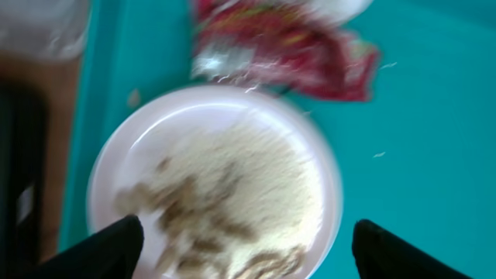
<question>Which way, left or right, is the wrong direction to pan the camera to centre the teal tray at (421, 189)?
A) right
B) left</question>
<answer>B)</answer>
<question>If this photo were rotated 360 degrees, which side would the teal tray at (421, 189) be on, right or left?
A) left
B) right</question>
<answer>B)</answer>
